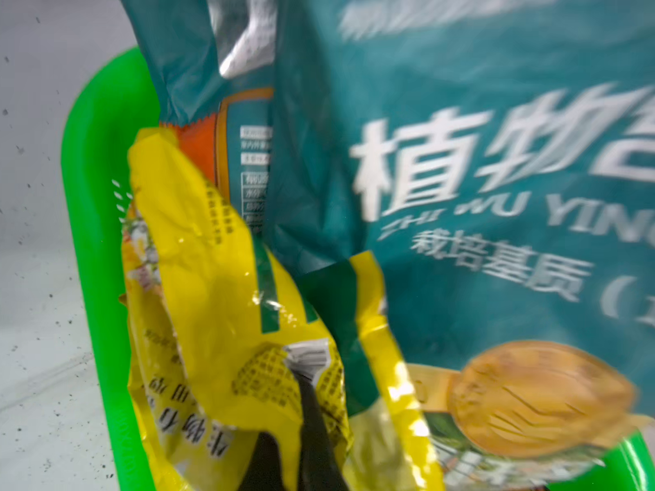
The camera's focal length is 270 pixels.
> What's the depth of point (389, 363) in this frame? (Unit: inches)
Estimated at 3.6 in.
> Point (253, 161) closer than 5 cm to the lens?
No.
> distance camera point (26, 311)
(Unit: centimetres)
18.6 cm or so.
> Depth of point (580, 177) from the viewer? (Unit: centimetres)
Point (580, 177) sits about 8.3 cm away.
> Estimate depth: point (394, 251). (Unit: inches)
Approximately 3.9 in.
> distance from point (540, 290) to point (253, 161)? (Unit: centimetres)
I'd say 10.9 cm.
